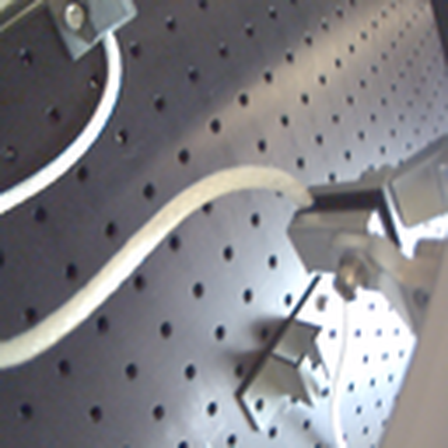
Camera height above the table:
0.172 metres
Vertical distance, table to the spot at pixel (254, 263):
0.000 metres
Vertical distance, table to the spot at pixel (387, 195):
0.110 metres
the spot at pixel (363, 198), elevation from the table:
0.100 metres
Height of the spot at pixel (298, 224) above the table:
0.081 metres
